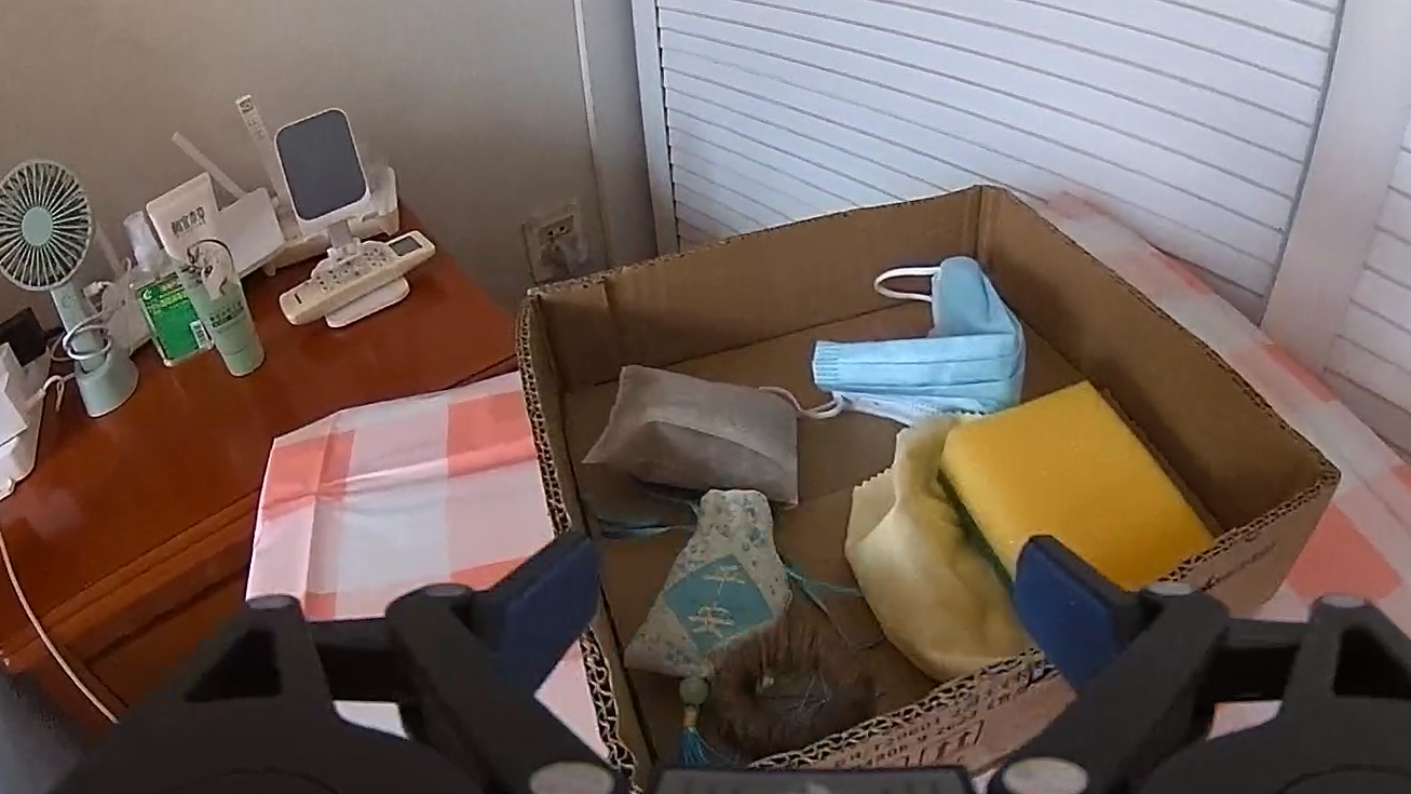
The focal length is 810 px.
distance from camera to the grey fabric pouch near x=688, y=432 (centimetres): 30.9
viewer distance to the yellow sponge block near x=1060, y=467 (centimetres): 28.7
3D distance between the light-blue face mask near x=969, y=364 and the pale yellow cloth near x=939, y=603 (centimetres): 10.0
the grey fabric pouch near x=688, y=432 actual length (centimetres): 7.8
